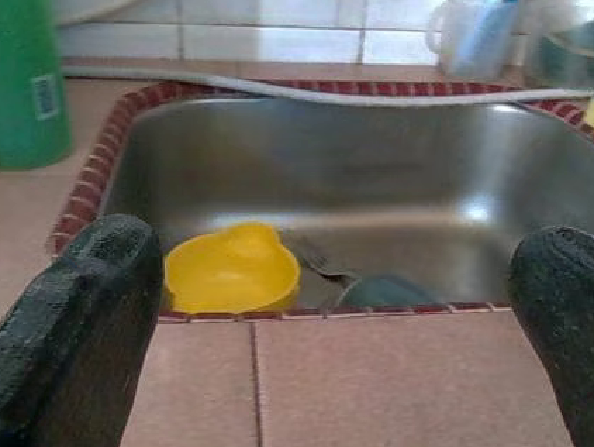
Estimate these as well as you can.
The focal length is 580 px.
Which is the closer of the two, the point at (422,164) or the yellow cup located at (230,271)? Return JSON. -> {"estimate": "yellow cup located at (230,271)"}
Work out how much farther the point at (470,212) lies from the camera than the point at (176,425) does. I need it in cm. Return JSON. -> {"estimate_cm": 40.2}
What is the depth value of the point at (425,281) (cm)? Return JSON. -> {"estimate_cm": 52.9}
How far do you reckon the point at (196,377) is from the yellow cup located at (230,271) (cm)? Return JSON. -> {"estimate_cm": 23.3}
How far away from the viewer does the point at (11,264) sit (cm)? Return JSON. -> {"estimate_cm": 26.8}
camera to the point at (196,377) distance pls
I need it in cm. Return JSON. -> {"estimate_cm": 21.6}
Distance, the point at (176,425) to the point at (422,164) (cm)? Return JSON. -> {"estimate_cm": 43.4}
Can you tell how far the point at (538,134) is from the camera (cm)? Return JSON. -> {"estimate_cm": 53.6}
